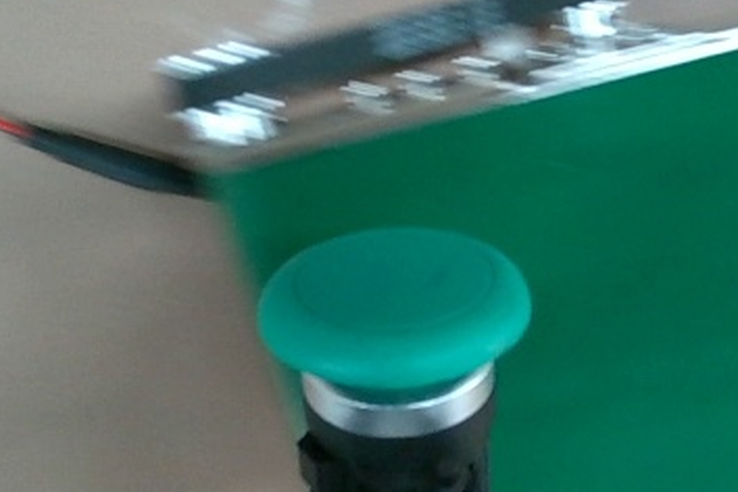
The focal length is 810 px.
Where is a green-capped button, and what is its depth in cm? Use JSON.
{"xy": [399, 309], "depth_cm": 12.4}
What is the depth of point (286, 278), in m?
0.13
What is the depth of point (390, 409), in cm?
11.8
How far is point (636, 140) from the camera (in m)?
0.21
